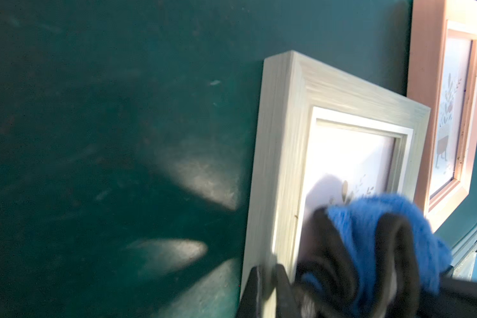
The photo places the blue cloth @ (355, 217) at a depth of 4.6 in.
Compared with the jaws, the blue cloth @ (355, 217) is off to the right.
